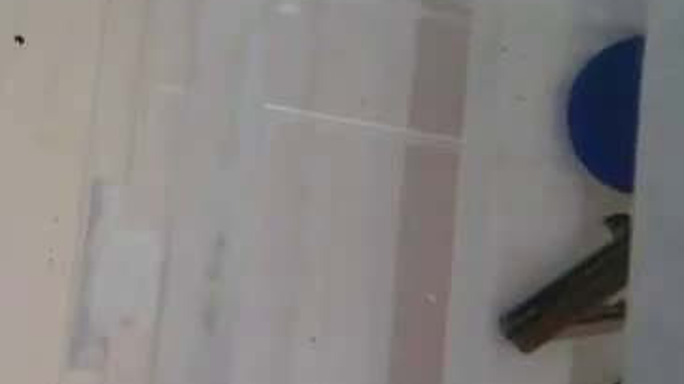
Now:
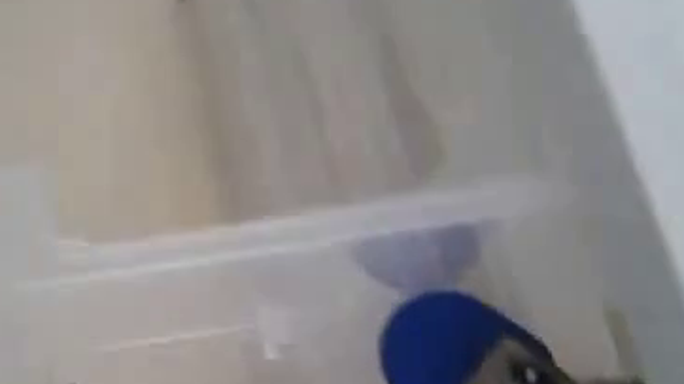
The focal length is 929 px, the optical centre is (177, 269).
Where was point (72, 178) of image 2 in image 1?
out of view
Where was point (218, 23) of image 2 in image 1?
out of view
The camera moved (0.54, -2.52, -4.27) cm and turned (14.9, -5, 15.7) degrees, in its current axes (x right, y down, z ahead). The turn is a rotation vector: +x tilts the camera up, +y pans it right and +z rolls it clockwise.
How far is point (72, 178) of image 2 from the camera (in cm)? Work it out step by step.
Same point in image 1: out of view, so can't triangulate
Depth by eye ≈ 39.0 cm
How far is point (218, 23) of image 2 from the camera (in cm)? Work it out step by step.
Same point in image 1: out of view, so can't triangulate
Depth by eye ≈ 42.4 cm
